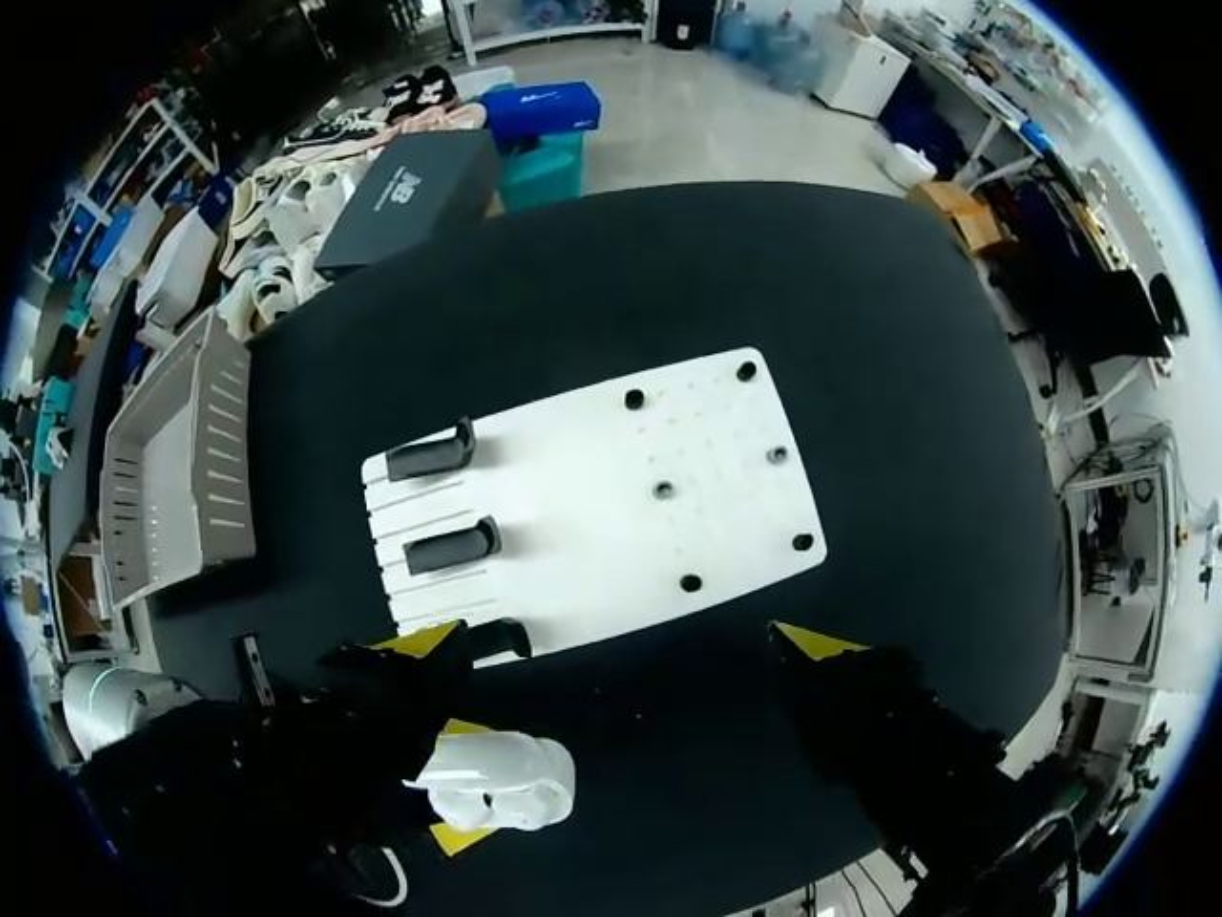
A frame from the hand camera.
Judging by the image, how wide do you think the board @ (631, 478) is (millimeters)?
From the image, the width of the board @ (631, 478) is estimated at 160 millimeters.
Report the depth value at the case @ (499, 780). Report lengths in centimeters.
In camera coordinates, the case @ (499, 780) has a depth of 8.7 centimeters.
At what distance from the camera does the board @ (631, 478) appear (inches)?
The camera sees the board @ (631, 478) at a depth of 9.9 inches.
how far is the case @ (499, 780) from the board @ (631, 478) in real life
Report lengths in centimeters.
The distance separating the board @ (631, 478) and the case @ (499, 780) is roughly 19.0 centimeters.
